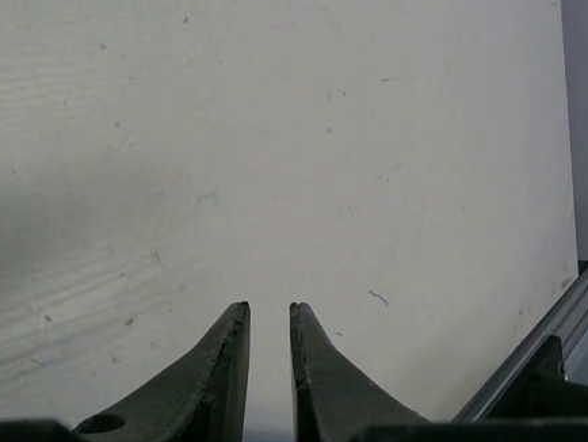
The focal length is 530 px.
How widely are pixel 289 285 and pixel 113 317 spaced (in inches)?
4.01

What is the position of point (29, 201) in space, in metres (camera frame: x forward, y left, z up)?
(0.187, 0.094, 0.007)

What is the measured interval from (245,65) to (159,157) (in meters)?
0.069

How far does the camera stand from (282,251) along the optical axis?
0.920 ft

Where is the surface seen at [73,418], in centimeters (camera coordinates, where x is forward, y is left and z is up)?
(20.0, 8.4, -7.5)

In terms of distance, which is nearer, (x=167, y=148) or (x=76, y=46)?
(x=76, y=46)

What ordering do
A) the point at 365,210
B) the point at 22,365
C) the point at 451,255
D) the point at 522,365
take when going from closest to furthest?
the point at 22,365 → the point at 365,210 → the point at 451,255 → the point at 522,365

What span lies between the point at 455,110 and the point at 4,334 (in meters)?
0.358

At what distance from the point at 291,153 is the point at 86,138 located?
11.4 cm

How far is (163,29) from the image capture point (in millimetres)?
226

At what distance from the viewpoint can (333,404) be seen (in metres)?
0.078

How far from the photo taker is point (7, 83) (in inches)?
7.14

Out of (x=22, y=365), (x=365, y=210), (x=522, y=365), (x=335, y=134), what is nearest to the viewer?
(x=22, y=365)

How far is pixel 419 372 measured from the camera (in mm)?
387

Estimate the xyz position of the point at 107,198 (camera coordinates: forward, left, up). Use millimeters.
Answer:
(209, 74, 9)

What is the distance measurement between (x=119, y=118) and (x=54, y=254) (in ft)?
0.194

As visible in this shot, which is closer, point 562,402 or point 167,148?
point 167,148

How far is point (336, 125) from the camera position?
1.025ft

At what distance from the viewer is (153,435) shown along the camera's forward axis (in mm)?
64

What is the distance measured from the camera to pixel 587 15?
0.648 metres

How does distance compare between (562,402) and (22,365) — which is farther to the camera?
(562,402)

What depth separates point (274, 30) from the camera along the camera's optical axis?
0.900 ft

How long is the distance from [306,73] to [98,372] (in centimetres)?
18.5
